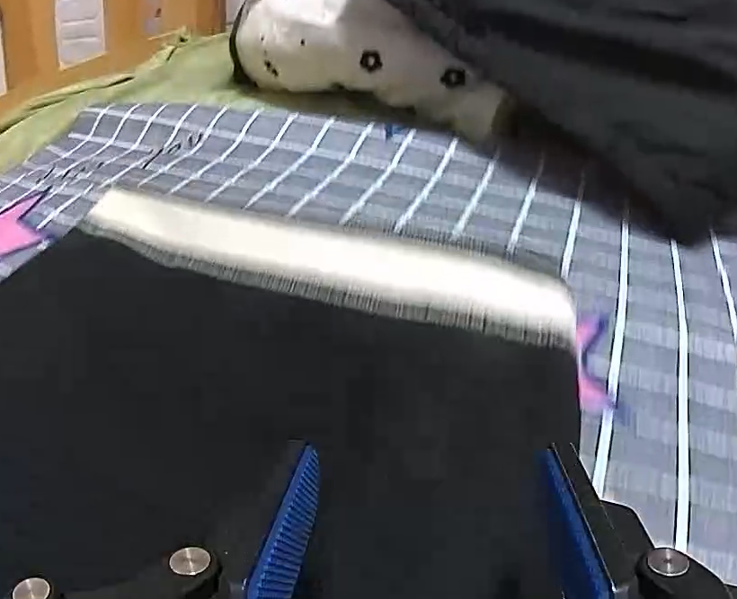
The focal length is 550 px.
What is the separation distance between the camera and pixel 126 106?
606mm

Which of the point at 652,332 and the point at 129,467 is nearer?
the point at 129,467

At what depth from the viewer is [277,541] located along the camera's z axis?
8.2 centimetres

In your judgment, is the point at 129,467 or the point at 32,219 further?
the point at 32,219

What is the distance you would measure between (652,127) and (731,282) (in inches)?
5.60

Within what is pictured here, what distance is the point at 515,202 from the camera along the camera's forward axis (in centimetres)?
44.9

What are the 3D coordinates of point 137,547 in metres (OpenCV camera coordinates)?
(-0.078, 0.080, 0.159)

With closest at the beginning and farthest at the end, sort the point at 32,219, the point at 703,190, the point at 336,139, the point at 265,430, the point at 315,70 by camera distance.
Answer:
the point at 265,430
the point at 703,190
the point at 32,219
the point at 336,139
the point at 315,70

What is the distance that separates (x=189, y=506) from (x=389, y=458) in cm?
7.1

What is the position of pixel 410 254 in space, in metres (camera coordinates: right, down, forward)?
(0.019, -0.021, 0.255)

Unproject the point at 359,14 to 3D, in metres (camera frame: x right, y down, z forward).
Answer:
(-0.017, -0.323, 0.573)

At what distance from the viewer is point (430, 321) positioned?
0.229 metres

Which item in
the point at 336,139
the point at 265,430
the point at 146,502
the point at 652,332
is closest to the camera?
the point at 146,502

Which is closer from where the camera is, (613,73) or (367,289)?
(367,289)

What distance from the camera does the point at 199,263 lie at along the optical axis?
0.918 feet

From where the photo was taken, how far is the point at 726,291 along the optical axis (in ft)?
1.152

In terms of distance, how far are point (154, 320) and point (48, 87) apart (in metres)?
0.762

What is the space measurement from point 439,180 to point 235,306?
0.924 ft

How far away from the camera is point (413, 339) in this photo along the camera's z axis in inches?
8.78

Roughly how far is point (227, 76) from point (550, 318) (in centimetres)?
79.4

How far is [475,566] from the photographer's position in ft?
0.499

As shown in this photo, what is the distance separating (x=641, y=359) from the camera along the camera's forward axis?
0.967 feet

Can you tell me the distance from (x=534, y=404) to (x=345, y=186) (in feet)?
1.058
